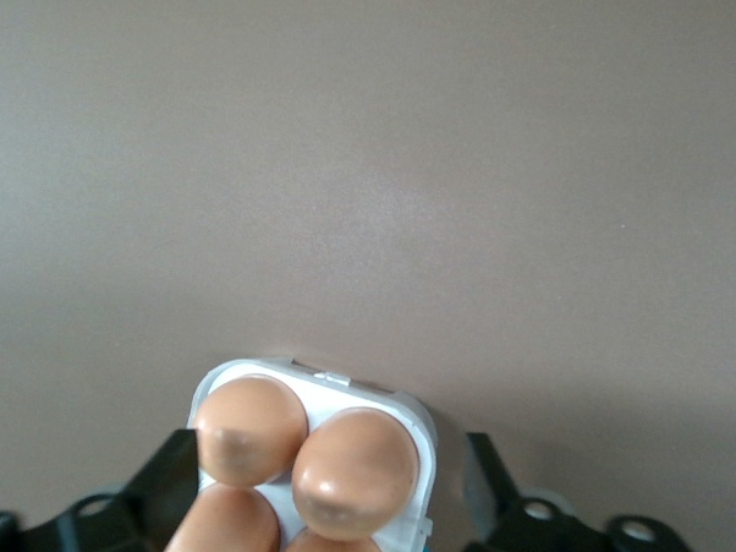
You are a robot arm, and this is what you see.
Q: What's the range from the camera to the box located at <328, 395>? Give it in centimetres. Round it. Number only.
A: 19
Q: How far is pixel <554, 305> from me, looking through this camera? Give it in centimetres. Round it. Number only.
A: 20
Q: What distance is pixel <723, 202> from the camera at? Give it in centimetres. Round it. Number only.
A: 19
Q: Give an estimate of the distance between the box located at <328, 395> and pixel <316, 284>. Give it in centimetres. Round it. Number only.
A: 6
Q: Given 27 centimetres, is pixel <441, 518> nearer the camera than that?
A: yes
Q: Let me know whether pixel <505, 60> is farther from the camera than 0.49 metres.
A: no
